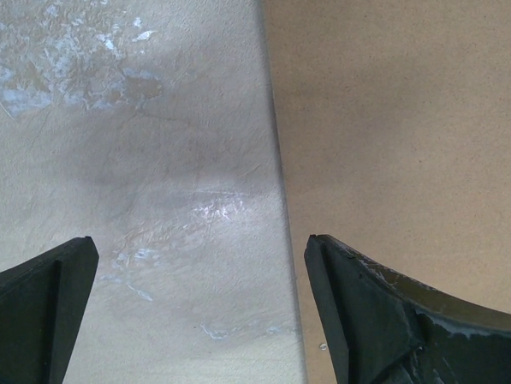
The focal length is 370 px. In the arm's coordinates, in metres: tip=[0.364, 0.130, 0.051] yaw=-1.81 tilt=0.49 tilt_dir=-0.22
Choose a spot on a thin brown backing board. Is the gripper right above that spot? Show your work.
Thin brown backing board: pixel (424, 62)
Spot straight below the gripper: (206, 207)
Error right in the picture ≈ 0.094 m
Error up in the picture ≈ 0.070 m
Picture right, in the arm's axes = (cos(yaw), sin(yaw)) = (cos(-1.81), sin(-1.81)) = (-0.237, -0.972)
Picture up, in the arm's axes = (-sin(yaw), cos(yaw)) = (0.972, -0.237)
Move = error right · picture right + error up · picture up = 0.094 · (-0.237, -0.972) + 0.070 · (0.972, -0.237) = (0.046, -0.108) m
Goal = tip + move = (0.364, 0.130) + (0.046, -0.108) = (0.410, 0.022) m
Length of the move = √(0.046² + (-0.108)²) = 0.117 m
Lined up (within 0.02 m)? 0.117 ≥ 0.02, so no
